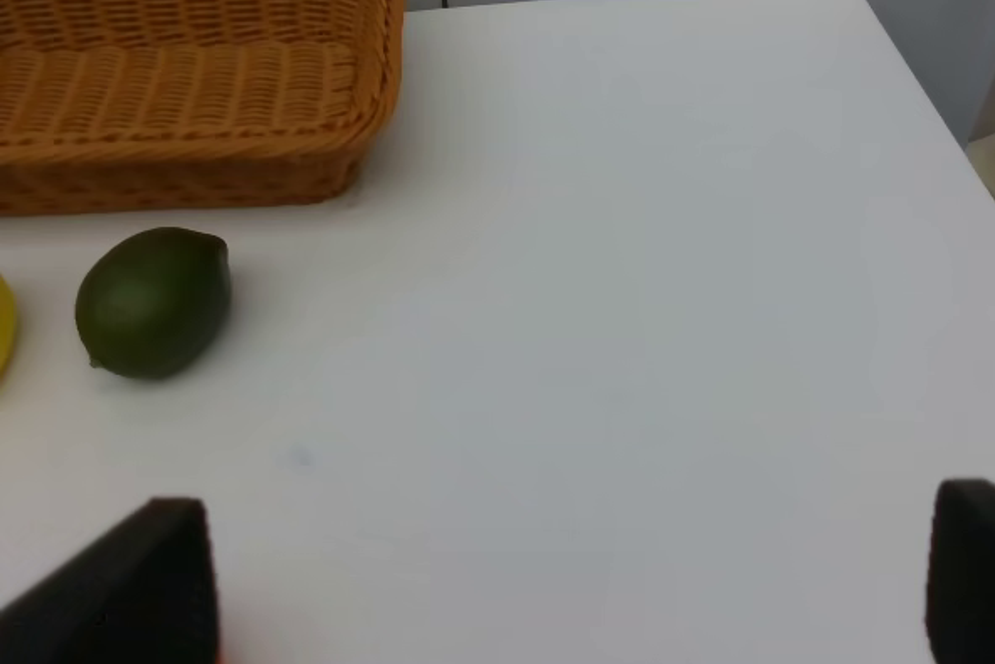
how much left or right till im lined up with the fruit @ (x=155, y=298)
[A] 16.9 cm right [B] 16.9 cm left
[B] 16.9 cm left
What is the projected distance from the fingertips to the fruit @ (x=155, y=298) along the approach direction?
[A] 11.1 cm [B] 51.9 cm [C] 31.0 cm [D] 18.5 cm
[C] 31.0 cm
